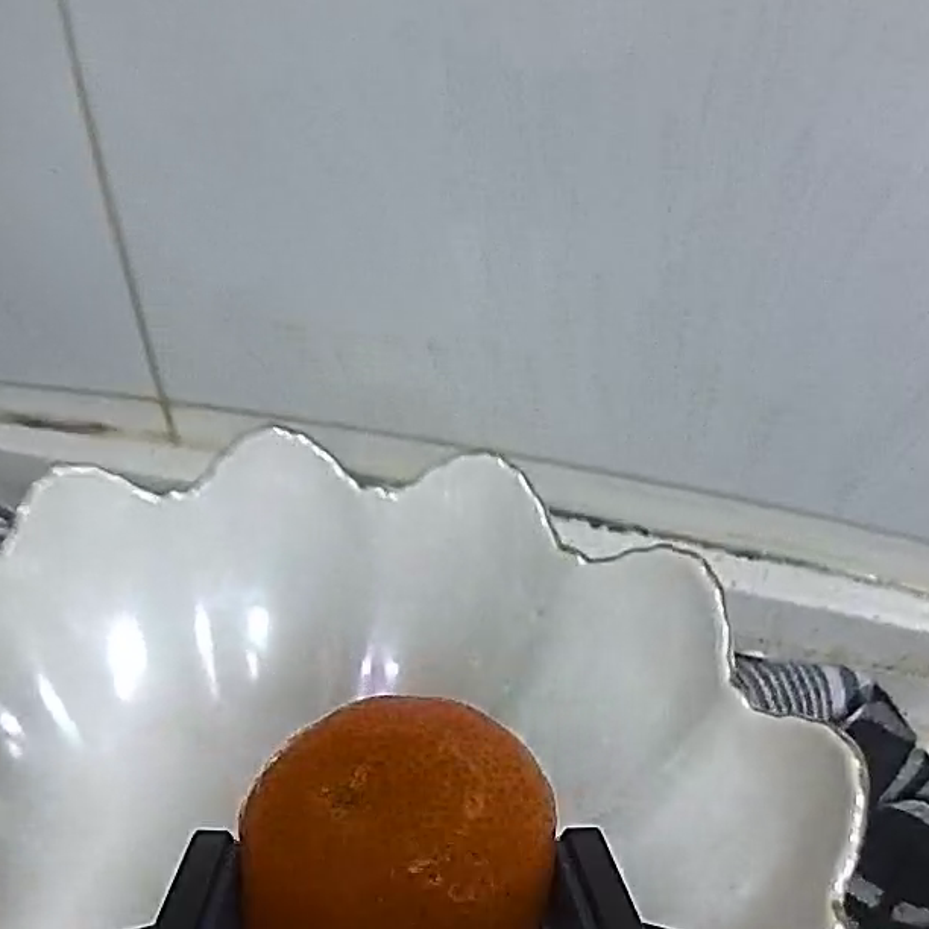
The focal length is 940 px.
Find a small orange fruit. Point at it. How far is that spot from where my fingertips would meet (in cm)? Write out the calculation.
Where the fingertips would meet: at (403, 858), depth ≈ 12.9 cm
Small orange fruit: at (401, 828), depth ≈ 10.7 cm
Ahead = object depth - fingertip depth = 10.7 - 12.9 = -2.2 cm
Right of the fingertips ≈ 0.0 cm
Down from the fingertips ≈ -1.0 cm
Distance = sqrt(ahead^2 + right^2 + down^2) = sqrt((-2.2)^2 + 0.0^2 + (-1.0)^2) = 2.4 cm
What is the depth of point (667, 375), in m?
0.232
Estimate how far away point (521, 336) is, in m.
0.240
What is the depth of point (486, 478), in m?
0.252
